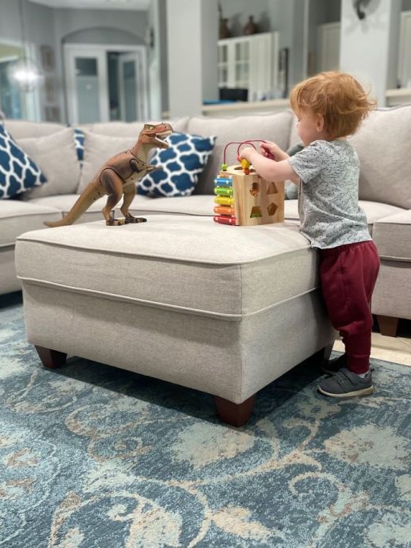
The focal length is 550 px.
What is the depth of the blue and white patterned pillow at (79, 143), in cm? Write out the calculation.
Opposite edges: (79, 128), (79, 161)
True size across the view ~ 19.6 cm
Size in pixels = 161 - 128 = 33 px
Distance = focal length * true size / size in pixels = 550 * 19.6 / 33 = 326.7 cm
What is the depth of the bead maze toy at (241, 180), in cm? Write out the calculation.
Opposite edges: (248, 140), (248, 225)
True size across the view ~ 25.4 cm
Size in pixels = 225 - 140 = 85 px
Distance = focal length * true size / size in pixels = 550 * 25.4 / 85 = 164.4 cm
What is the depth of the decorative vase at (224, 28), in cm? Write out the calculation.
Opposite edges: (221, 14), (221, 39)
True size across the view ~ 37.9 cm
Size in pixels = 39 - 14 = 25 px
Distance = focal length * true size / size in pixels = 550 * 37.9 / 25 = 833.8 cm
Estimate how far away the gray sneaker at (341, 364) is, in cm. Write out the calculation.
Opposite edges: (322, 368), (372, 365)
True size across the view ~ 15.4 cm
Size in pixels = sqrt((372 - 322)**2 + (368 - 365)**2) = 50 px
Distance = focal length * true size / size in pixels = 550 * 15.4 / 50 = 169.4 cm
